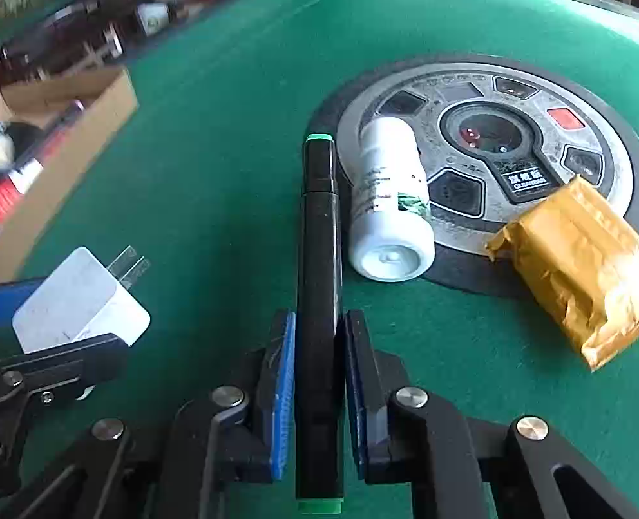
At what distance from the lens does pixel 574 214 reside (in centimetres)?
14.2

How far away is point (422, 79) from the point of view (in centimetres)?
26.9

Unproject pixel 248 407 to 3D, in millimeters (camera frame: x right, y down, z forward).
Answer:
(-15, 33, 83)

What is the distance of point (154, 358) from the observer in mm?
163

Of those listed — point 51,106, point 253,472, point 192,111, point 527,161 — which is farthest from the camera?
point 51,106

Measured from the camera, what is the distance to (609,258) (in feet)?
0.419

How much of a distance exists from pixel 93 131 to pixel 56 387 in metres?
0.233

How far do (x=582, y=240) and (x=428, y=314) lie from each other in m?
0.071

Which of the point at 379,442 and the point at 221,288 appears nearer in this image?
the point at 379,442

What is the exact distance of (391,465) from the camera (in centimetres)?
7.1

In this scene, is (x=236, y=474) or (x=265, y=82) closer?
(x=236, y=474)

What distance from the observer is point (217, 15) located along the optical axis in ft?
1.491

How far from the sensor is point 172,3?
148.6 cm

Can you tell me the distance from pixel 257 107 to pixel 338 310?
0.672 feet

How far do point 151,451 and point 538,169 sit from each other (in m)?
0.221

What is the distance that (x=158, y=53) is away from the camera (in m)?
0.398

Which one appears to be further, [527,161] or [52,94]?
[52,94]

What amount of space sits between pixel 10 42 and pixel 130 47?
1193mm

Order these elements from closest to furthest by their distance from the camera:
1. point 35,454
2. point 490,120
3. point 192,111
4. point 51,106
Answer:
1. point 35,454
2. point 490,120
3. point 192,111
4. point 51,106

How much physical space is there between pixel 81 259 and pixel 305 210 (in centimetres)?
9.7

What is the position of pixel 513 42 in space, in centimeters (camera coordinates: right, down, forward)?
(18.3, -19.8, 29.8)

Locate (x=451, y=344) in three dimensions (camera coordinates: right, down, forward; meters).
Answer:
(0.052, 0.034, 0.149)

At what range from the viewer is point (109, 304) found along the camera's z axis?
132 millimetres
